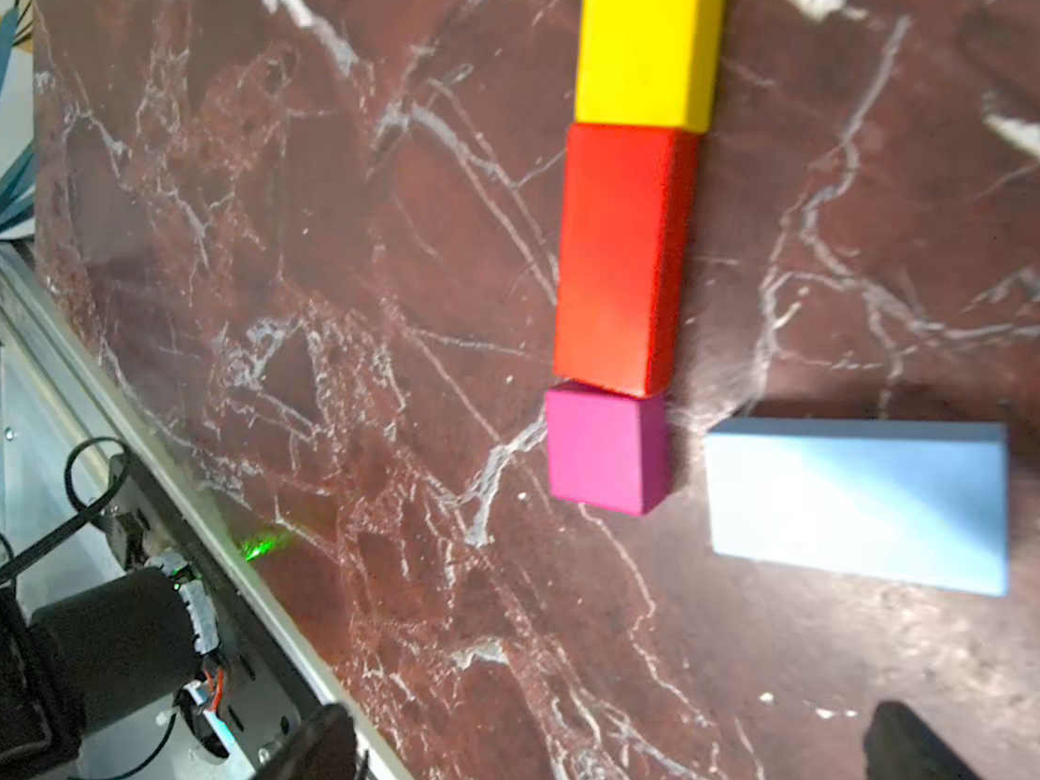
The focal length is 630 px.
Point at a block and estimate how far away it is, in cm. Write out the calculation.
Pixel: (857, 503)
Endpoints: (708, 500), (1008, 510)
Size in pixels = √((1008 − 708)² + (510 − 500)²) = 300 px
Actual size ≈ 6.0 cm
Depth = focal length × actual size / size in pixels = 630 × 6.0 / 300 = 12.6 cm
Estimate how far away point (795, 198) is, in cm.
14.3
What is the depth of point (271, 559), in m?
0.307
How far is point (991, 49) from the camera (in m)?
0.118
